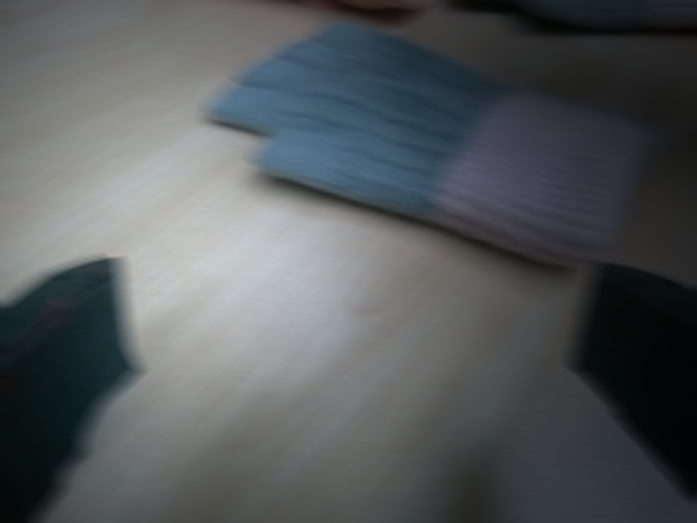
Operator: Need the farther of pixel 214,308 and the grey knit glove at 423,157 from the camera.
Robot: grey knit glove at 423,157
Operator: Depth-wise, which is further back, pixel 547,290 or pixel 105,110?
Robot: pixel 105,110
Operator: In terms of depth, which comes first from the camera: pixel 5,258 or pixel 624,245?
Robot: pixel 5,258
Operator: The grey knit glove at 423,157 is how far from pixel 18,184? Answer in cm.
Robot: 15.0
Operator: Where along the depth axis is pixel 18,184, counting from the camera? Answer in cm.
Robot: 16.6
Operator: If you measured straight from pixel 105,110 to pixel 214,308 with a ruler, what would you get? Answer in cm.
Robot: 12.2
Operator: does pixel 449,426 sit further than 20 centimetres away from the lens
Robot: no
